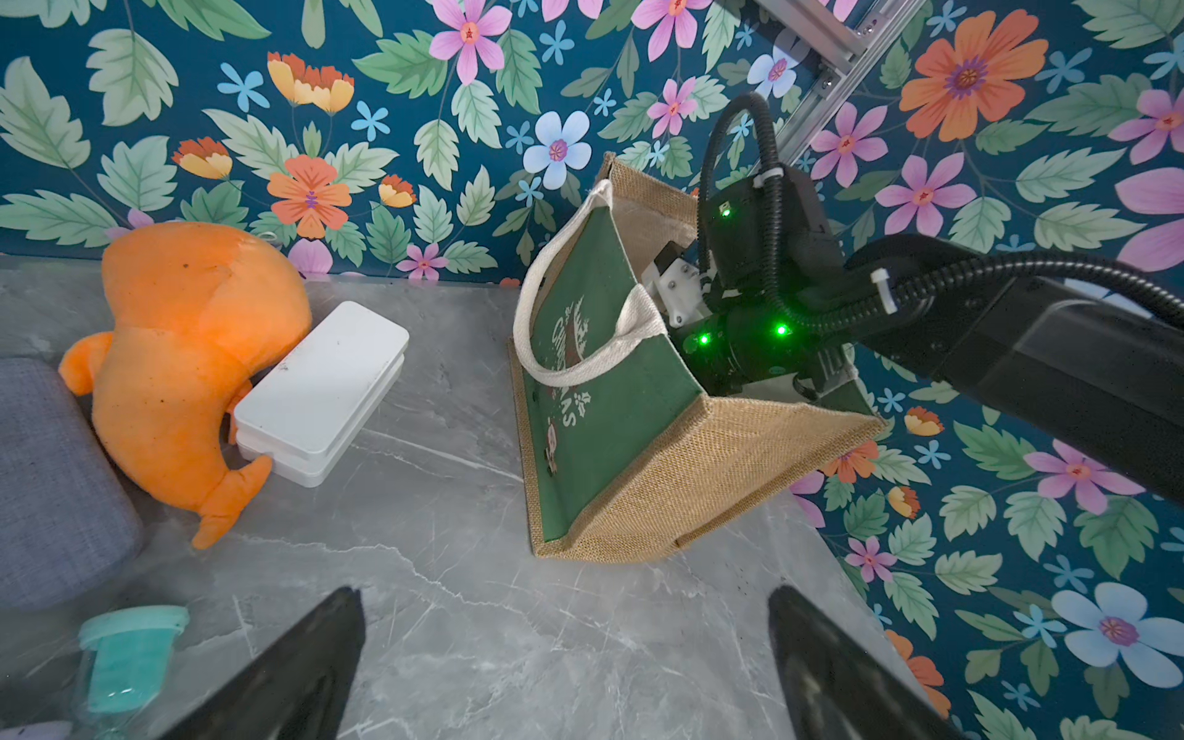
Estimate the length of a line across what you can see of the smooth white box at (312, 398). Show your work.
Physical span ~ 13.7 cm
Endpoints: (271, 456), (374, 312)
Span in pixels = sqrt((374 - 271)**2 + (456 - 312)**2) = 177 px
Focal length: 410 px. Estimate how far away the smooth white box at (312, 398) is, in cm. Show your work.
Depth = focal length * physical span / span in pixels = 410 * 13.7 / 177 = 31.7 cm
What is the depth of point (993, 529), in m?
0.49
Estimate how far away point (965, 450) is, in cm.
50.7
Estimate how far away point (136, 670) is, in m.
0.22
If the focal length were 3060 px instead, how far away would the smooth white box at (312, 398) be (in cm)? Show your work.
Depth = focal length * physical span / span in pixels = 3060 * 13.7 / 177 = 236.8 cm
